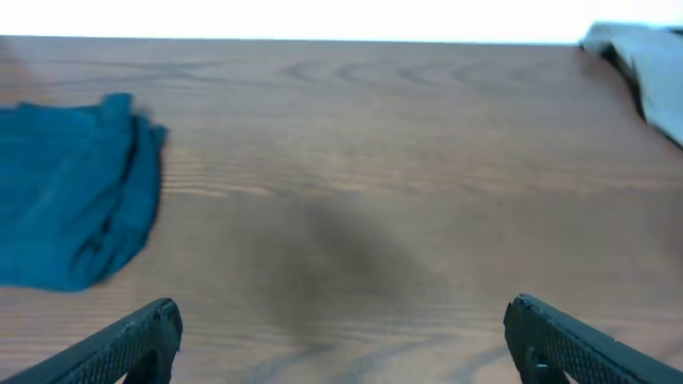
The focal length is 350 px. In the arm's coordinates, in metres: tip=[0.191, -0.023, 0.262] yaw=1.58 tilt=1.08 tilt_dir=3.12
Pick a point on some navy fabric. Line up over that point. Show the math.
Navy fabric: pixel (79, 153)
Going straight down, the gripper lands: below the picture
Gap right in the picture ≈ -0.297 m
Gap up in the picture ≈ 0.242 m
Picture right, in the arm's axes = (cos(yaw), sin(yaw)) = (cos(1.58), sin(1.58)) = (-0.009, 1.000)
Picture up, in the arm's axes = (-sin(yaw), cos(yaw)) = (-1.000, -0.009)
Move = gap right × picture right + gap up × picture up = -0.297 × (-0.009, 1.000) + 0.242 × (-1.000, -0.009) = (-0.239, -0.299) m
Goal = tip + move = (0.191, -0.023) + (-0.239, -0.299) = (-0.048, -0.322) m
Distance to move = √((-0.239)² + (-0.299)²) = 0.383 m
Lined up before moving (within 0.02 m)? 0.383 ≥ 0.02, so no
